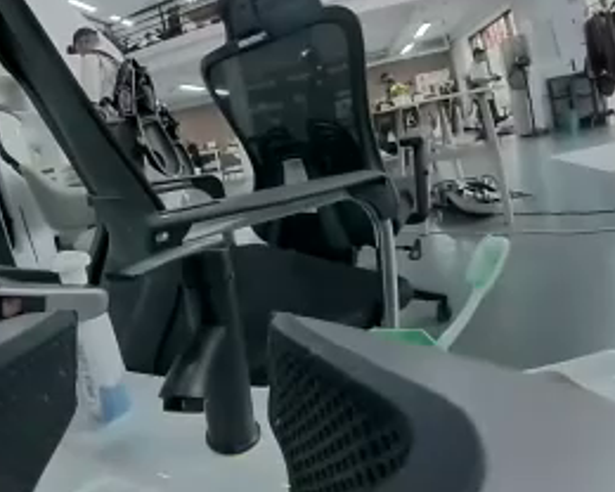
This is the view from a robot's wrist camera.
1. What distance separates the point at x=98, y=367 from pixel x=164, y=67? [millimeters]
6536 mm
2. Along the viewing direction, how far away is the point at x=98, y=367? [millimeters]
287 mm
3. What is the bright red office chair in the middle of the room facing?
The office chair is black, not red
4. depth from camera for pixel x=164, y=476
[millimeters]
266 mm
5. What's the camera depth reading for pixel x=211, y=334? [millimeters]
245 mm
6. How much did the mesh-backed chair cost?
The photo can't show what the chair cost.
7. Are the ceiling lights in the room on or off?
They are on
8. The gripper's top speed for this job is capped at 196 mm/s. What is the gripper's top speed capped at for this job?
The gripper's top speed is capped at 196 mm/s.
